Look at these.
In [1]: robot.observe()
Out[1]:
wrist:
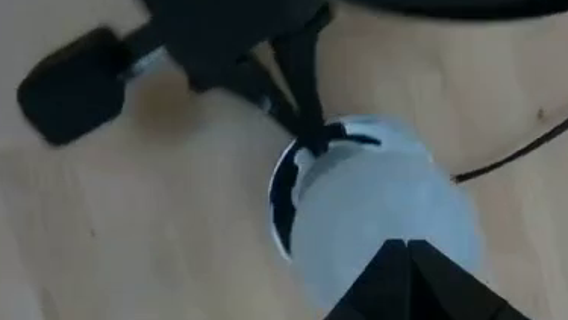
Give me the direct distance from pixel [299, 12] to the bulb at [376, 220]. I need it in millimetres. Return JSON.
{"result_mm": 71}
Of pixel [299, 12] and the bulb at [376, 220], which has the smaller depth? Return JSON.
{"result": "bulb at [376, 220]"}
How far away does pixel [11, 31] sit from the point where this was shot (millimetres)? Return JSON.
{"result_mm": 294}
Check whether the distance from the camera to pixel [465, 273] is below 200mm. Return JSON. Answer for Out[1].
{"result": true}
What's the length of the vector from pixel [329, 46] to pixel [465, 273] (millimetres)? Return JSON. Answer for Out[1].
{"result_mm": 224}
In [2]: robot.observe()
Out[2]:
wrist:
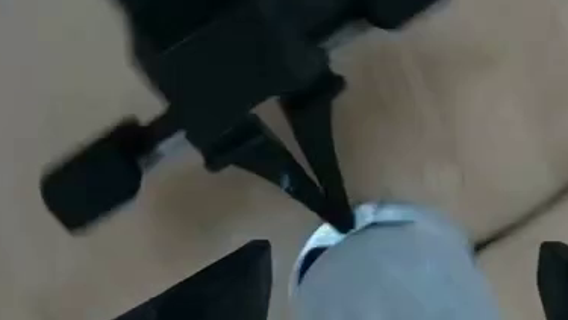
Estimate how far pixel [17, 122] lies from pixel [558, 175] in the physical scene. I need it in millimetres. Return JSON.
{"result_mm": 324}
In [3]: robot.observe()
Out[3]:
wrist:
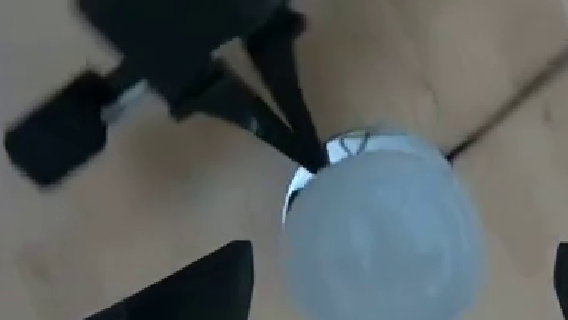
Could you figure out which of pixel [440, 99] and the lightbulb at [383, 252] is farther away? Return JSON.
{"result": "pixel [440, 99]"}
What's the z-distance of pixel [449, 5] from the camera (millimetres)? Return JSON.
{"result_mm": 273}
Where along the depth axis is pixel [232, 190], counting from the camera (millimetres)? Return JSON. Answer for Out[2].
{"result_mm": 290}
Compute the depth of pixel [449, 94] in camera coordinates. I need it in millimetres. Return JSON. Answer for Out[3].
{"result_mm": 273}
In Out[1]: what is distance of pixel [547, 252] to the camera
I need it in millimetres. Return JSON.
{"result_mm": 286}
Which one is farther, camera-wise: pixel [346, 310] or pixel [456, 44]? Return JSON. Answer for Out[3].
{"result": "pixel [456, 44]"}
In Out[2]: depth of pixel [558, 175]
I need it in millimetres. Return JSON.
{"result_mm": 261}
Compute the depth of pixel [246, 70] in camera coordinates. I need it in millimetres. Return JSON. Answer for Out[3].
{"result_mm": 280}
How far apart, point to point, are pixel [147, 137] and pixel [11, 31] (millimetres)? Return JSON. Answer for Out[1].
{"result_mm": 92}
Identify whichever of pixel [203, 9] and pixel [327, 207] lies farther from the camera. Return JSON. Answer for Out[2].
{"result": "pixel [327, 207]"}
